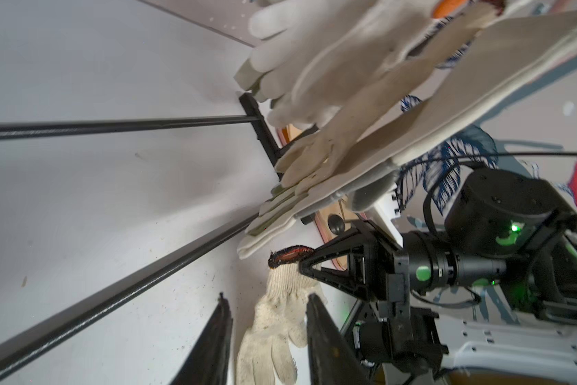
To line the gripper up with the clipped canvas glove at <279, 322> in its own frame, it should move 17 millimeters to the right and 233 millimeters down.
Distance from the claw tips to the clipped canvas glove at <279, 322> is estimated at 272 millimeters.
